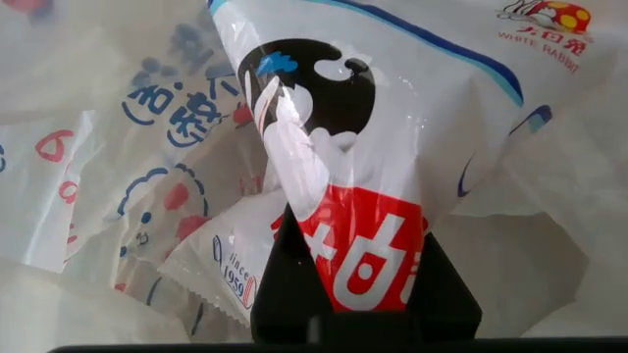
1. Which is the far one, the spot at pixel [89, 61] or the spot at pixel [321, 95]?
The spot at pixel [89, 61]
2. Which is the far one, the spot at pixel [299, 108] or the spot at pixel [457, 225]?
The spot at pixel [457, 225]
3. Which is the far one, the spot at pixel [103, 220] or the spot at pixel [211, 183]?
The spot at pixel [211, 183]
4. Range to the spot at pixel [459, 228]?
18.6 cm
